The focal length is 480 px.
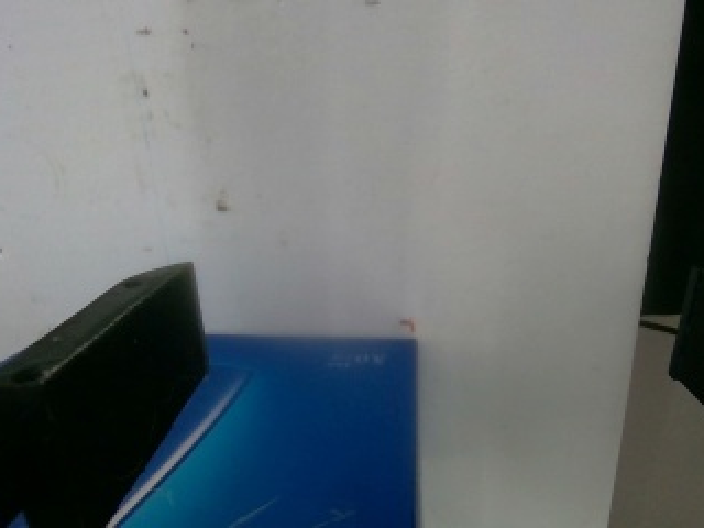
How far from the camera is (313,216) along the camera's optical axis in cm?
29.0

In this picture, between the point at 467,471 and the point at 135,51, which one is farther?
the point at 467,471

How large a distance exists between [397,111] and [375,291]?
0.109m

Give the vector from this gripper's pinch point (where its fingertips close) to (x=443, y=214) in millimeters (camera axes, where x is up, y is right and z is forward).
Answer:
(37, 36, 168)

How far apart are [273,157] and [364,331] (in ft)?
0.397

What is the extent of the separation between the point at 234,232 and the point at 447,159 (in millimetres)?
136

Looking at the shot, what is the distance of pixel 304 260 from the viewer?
299 millimetres

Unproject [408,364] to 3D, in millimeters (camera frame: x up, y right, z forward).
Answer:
(-58, 33, 276)

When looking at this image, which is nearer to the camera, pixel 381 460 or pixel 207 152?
pixel 381 460

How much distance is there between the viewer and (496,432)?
32.2 centimetres

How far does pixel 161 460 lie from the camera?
205 mm

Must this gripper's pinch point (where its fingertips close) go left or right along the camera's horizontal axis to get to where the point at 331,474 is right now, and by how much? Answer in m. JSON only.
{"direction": "left", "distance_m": 0.027}

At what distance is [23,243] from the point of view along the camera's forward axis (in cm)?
32.1

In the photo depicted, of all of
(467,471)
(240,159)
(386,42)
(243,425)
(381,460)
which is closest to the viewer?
(381,460)

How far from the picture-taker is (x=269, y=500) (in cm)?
18.2

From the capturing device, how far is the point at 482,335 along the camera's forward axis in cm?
30.1

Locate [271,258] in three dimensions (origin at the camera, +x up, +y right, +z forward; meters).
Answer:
(0.003, -0.049, 0.302)

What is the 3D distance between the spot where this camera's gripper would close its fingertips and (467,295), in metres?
0.189

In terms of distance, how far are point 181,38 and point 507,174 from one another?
196 millimetres

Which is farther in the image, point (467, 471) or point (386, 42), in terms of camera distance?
point (467, 471)

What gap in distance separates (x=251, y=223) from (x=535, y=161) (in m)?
0.171

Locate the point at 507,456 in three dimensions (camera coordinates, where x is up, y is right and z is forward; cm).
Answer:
(-13.5, 10.9, 32.7)

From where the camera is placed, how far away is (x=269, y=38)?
0.862ft

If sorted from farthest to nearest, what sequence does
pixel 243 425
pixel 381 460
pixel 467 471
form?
pixel 467 471, pixel 243 425, pixel 381 460

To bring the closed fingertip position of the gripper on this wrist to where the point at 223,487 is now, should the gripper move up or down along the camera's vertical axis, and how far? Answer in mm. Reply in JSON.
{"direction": "down", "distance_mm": 79}

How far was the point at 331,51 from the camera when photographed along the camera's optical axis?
26.1cm

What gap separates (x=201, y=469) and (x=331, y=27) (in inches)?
8.83
